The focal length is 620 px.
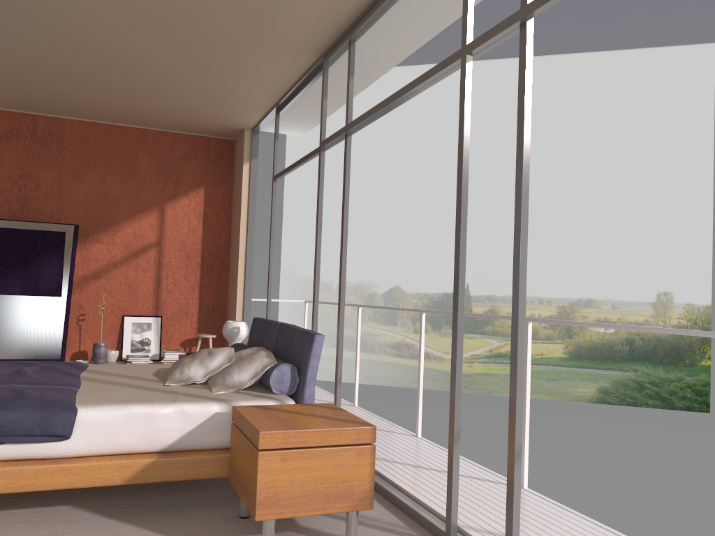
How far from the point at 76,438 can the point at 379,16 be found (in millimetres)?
3206

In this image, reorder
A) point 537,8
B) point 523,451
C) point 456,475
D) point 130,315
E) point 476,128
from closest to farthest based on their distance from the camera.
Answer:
point 537,8 → point 456,475 → point 523,451 → point 130,315 → point 476,128

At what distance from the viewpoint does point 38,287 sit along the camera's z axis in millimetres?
6815

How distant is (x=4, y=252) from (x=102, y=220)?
115 cm

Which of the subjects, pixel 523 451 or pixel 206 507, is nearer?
pixel 206 507

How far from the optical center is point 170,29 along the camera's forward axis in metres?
4.75

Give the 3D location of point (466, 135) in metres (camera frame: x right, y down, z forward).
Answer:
(0.53, -0.65, 3.02)

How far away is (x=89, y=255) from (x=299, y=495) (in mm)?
5632

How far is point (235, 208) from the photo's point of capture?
7875mm

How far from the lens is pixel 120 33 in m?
4.87

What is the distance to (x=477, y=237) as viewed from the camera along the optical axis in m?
23.5

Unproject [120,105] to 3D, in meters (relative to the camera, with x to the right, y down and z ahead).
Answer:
(-2.61, -1.79, 6.82)

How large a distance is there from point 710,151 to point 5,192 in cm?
2169

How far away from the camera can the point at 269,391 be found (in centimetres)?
379

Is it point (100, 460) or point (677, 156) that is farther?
point (677, 156)

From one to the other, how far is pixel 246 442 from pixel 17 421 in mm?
1101

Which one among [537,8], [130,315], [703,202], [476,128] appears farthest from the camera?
[476,128]

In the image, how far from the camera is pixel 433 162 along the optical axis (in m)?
24.1

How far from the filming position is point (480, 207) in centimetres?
2349

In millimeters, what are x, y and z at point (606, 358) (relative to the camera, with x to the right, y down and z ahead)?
(8796, 3195, 21880)

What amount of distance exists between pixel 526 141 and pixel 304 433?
5.28ft

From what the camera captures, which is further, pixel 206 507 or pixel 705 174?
pixel 705 174

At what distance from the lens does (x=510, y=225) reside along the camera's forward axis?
2313 centimetres
